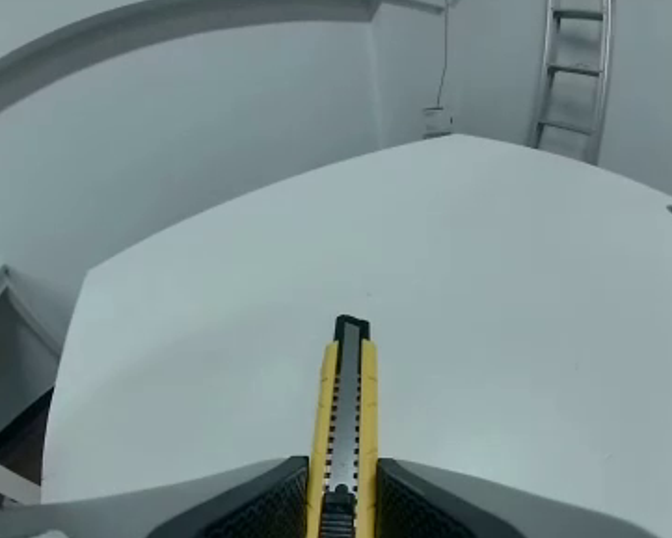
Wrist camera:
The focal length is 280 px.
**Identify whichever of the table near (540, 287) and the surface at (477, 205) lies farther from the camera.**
The surface at (477, 205).

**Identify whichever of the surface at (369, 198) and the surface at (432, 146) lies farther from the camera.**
The surface at (432, 146).

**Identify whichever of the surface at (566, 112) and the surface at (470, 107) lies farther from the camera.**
The surface at (470, 107).

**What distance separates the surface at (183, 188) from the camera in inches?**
Roughly 55 inches.

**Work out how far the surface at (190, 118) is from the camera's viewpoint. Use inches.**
Roughly 51 inches.

